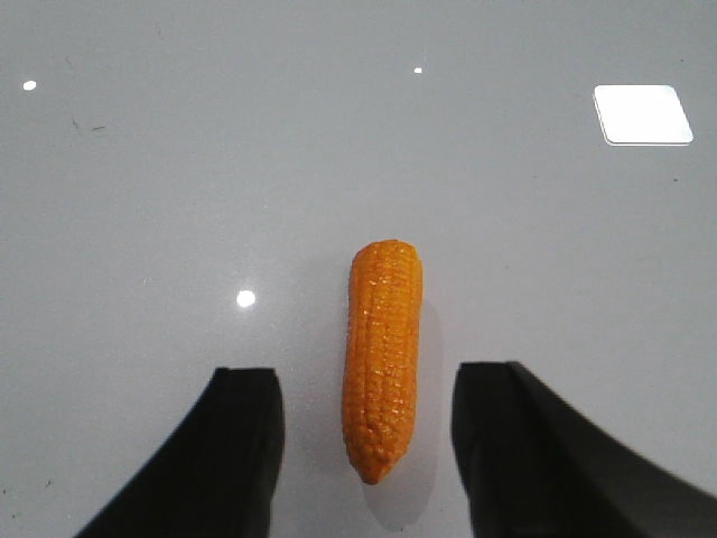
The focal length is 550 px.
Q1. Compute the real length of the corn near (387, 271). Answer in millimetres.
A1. It comes to about 136 millimetres.

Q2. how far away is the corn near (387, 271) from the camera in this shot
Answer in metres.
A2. It's 0.311 metres away.

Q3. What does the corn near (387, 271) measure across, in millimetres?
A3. My estimate is 37 millimetres.

